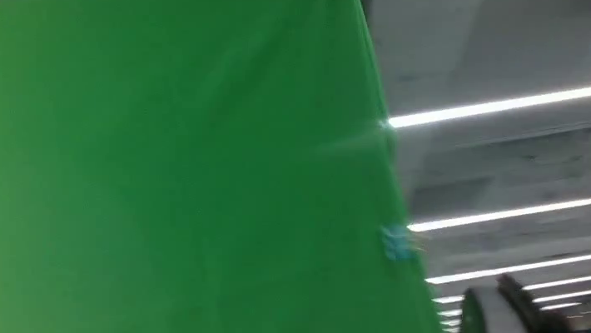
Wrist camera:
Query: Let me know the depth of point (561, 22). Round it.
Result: It's about 209 cm away.
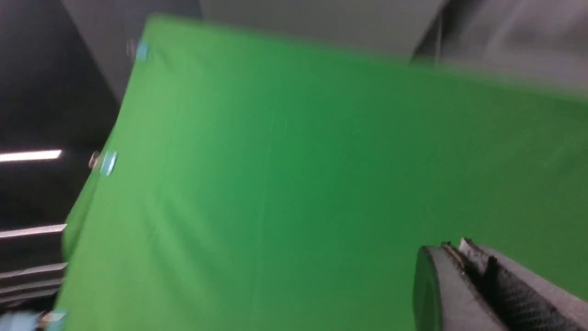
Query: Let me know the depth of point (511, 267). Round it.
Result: It's about 10 cm away.
